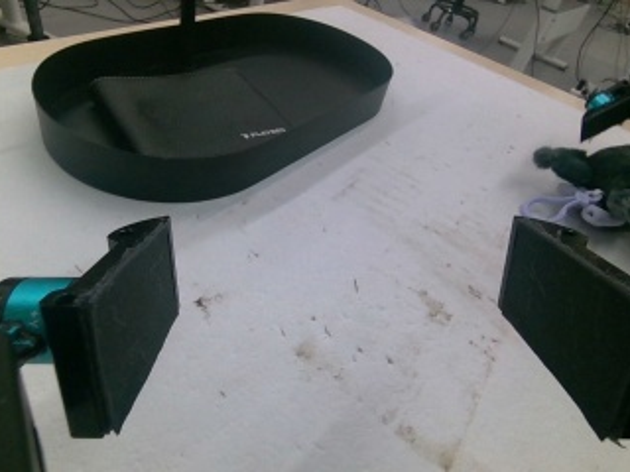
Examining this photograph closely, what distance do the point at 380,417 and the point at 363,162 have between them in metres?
0.187

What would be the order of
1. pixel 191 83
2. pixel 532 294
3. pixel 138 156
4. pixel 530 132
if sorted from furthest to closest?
pixel 530 132 → pixel 191 83 → pixel 138 156 → pixel 532 294

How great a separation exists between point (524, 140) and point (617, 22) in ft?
13.456

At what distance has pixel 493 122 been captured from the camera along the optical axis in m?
0.416

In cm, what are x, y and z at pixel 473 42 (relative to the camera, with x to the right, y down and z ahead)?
(104.7, -128.3, 284.8)

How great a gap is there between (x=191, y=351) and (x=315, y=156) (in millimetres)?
172

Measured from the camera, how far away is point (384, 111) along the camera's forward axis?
0.380 m

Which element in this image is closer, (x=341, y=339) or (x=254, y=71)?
(x=341, y=339)

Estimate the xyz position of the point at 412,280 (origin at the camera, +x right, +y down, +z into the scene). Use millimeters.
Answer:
(52, 24, 232)

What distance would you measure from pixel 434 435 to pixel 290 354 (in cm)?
6.6

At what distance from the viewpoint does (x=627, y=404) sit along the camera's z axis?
0.070 m

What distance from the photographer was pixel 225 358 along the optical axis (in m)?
0.174

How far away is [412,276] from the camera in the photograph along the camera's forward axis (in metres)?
0.235

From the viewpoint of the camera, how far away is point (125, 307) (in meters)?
0.076

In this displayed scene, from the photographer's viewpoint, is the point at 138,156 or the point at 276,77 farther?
the point at 276,77

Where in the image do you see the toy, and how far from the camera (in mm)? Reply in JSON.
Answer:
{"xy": [623, 177], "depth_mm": 289}

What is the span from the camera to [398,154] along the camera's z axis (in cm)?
32.8

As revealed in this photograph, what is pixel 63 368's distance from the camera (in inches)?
2.60
